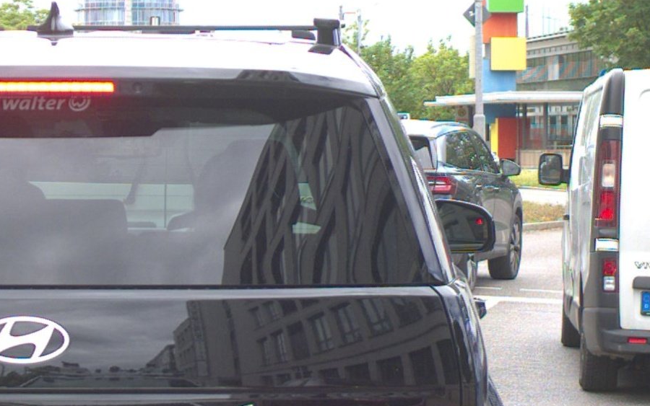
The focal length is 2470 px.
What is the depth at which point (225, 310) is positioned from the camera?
447 centimetres

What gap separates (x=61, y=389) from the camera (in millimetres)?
4350

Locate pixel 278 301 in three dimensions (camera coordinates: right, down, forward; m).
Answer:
(-0.08, 0.18, 4.42)

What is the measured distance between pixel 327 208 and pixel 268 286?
0.80 feet

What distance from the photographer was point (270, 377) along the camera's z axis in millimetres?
4349

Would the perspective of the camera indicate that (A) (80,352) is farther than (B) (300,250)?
No

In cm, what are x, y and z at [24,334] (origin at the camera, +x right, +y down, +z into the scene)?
(-52, 23, 428)

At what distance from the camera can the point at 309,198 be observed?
14.2 feet

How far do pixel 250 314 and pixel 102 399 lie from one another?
1.03 ft

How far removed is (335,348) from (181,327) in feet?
0.91

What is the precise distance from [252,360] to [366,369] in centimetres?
20

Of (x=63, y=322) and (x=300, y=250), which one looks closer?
(x=63, y=322)

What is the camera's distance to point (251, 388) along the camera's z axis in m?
4.37

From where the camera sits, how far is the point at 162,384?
4.35 m

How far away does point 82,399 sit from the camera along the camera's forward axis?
14.1 ft

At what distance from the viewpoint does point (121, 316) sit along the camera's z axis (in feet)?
14.3

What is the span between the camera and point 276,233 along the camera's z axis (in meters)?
4.78

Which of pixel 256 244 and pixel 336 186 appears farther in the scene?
pixel 336 186

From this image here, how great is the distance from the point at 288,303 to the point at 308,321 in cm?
9

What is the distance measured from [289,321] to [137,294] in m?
0.27

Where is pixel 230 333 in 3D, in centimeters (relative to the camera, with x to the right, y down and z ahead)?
(-17, 23, 449)
